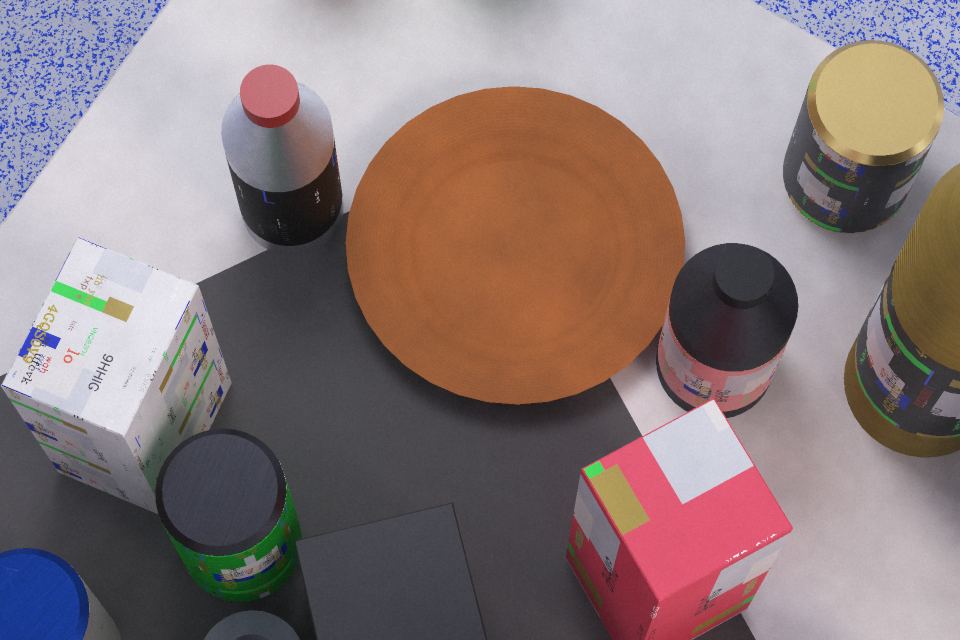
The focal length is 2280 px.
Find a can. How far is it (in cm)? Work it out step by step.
Location: (862, 135)
Edges: (798, 115), (924, 157)
Apparent span = √((924 − 798)² + (157 − 115)²) = 133 px
Physical span ≈ 7.2 cm
Depth = focal length × physical span ÷ apparent span = 2280 × 7.2 ÷ 133 = 123.4 cm
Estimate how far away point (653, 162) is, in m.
1.314
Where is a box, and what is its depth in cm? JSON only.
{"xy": [674, 530], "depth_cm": 106.5}
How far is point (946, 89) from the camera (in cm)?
234.4
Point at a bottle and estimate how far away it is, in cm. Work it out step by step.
Location: (283, 162)
Edges: (229, 168), (335, 150)
Apparent span = √((335 − 229)² + (168 − 150)²) = 108 px
Physical span ≈ 5.7 cm
Depth = focal length × physical span ÷ apparent span = 2280 × 5.7 ÷ 108 = 120.3 cm
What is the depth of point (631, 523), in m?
1.066
